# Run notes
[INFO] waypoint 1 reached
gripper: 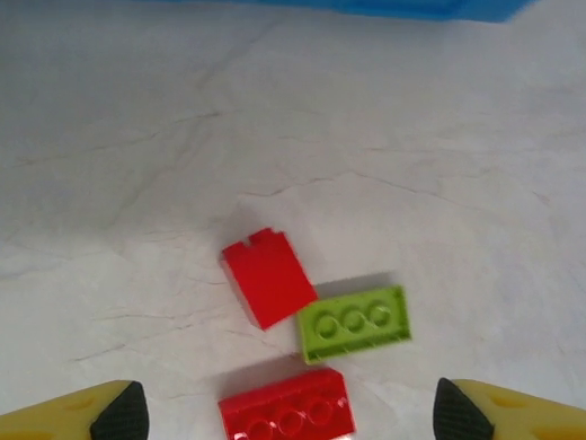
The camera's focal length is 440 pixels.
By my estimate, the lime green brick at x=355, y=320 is 24.4cm from the camera.
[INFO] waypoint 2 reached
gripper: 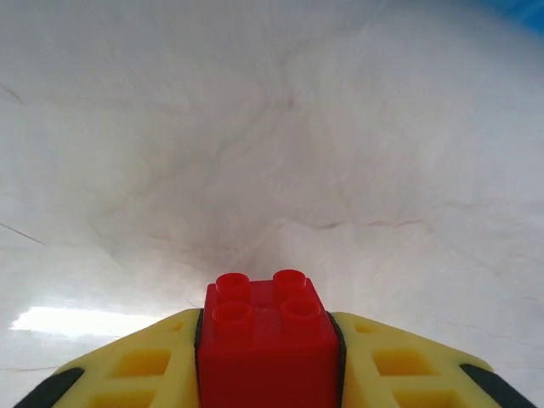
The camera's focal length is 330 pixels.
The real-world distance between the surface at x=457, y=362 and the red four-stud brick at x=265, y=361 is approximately 3.6cm.
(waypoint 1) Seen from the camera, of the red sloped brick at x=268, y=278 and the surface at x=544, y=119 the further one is the surface at x=544, y=119.
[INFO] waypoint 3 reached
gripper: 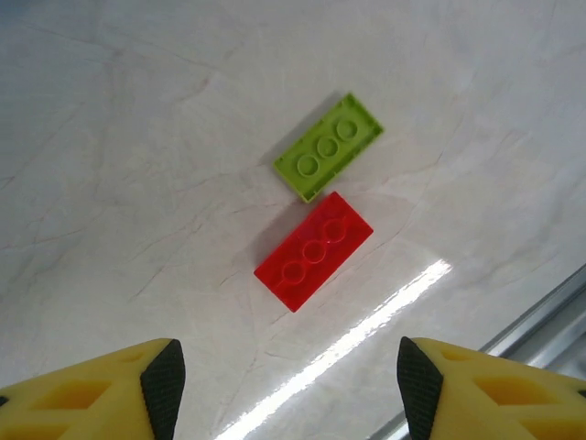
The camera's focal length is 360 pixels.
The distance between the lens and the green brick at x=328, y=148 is 21.2cm.
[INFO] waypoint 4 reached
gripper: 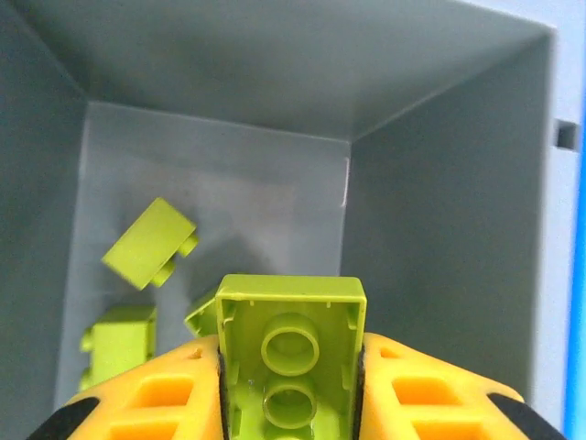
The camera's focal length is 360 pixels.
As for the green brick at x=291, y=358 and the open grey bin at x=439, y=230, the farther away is the open grey bin.
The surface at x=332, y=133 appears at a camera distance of 18.2cm.
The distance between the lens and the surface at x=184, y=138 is 17.1cm.
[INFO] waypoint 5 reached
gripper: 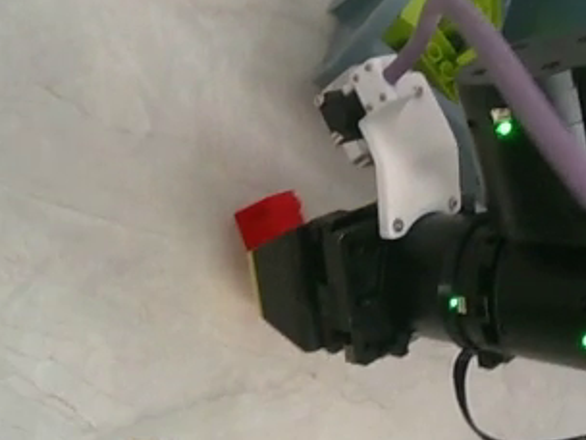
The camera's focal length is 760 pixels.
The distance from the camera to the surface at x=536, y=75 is 22.9cm.
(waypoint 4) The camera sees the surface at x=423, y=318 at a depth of 12.4cm.
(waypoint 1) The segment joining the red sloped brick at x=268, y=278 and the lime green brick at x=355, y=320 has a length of 6.4cm.
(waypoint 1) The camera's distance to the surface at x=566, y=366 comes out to 29.1cm.
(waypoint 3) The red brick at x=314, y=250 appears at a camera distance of 19.9cm.
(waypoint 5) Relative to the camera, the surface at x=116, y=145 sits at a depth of 39.2cm.
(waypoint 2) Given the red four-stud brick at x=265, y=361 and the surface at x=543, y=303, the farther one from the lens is the surface at x=543, y=303.
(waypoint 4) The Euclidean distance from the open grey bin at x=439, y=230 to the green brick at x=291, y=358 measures 6.9cm.
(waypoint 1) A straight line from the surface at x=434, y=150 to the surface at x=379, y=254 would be 7.6cm long.
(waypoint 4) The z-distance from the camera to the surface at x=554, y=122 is 8.3cm.
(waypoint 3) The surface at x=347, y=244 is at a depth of 20.0cm.
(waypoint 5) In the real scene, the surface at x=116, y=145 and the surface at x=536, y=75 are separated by 23.1cm, point to point.
